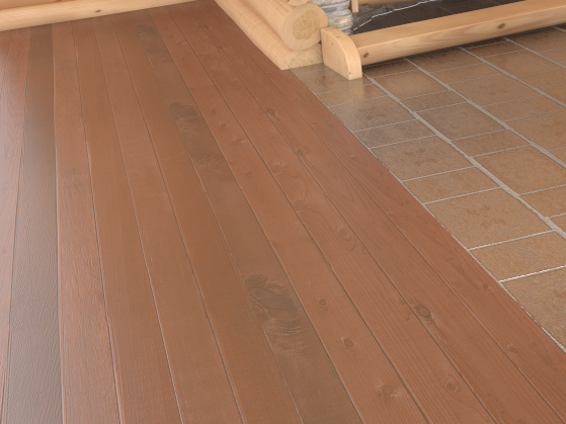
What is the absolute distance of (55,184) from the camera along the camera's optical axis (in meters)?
5.10

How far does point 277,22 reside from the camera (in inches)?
260

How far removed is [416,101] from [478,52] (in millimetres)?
1101

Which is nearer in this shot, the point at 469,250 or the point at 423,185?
the point at 469,250

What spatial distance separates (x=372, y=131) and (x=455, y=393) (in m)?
2.54

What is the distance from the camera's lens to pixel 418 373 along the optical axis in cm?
310

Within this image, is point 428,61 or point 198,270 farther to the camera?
point 428,61

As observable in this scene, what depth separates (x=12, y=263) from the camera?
167 inches

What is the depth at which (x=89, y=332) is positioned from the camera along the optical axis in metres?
3.61

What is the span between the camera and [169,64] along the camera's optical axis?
23.5ft

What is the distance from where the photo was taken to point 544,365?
305 centimetres

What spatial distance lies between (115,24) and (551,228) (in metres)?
5.84

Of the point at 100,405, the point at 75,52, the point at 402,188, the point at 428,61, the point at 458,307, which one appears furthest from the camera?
the point at 75,52

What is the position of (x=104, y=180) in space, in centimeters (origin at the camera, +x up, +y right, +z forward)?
(18, -100, 507)

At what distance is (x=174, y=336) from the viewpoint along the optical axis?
11.5ft

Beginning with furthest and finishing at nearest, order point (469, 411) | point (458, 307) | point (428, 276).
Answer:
point (428, 276), point (458, 307), point (469, 411)

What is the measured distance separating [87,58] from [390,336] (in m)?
5.10

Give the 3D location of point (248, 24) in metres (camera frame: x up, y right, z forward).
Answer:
(1.59, -0.29, 7.64)

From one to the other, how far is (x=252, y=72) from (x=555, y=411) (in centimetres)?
433

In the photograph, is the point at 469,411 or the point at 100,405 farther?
the point at 100,405

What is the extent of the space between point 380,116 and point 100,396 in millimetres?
2874

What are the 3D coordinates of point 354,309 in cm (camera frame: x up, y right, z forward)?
(-38, 28, 353)

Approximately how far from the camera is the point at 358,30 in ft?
24.4
